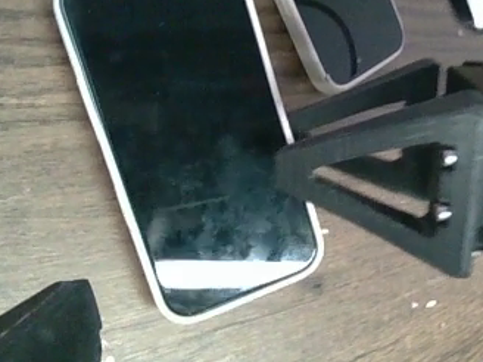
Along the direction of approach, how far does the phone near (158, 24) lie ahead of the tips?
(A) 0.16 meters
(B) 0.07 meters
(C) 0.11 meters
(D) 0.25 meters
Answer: (A)
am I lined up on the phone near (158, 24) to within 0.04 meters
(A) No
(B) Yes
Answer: (A)
